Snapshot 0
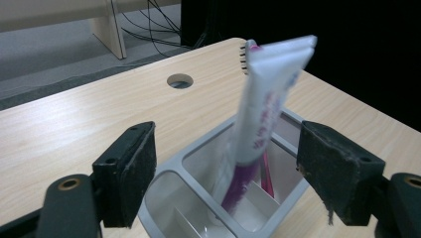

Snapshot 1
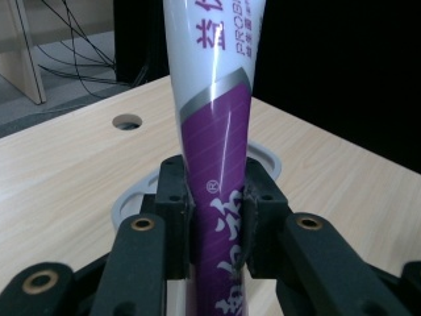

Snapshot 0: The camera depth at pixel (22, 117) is 30.8 centimeters.
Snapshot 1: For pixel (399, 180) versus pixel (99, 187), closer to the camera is pixel (99, 187).
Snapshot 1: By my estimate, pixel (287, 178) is 41.6 centimeters from the camera.
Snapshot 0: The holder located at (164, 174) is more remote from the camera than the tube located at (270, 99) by 3.8 centimeters.
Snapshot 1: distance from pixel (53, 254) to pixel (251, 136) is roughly 33.6 centimeters
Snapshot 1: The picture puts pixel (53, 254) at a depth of 27.3 centimeters.
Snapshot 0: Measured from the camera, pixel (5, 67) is 139.4 centimeters away.
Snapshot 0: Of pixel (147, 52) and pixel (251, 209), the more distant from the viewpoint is pixel (147, 52).
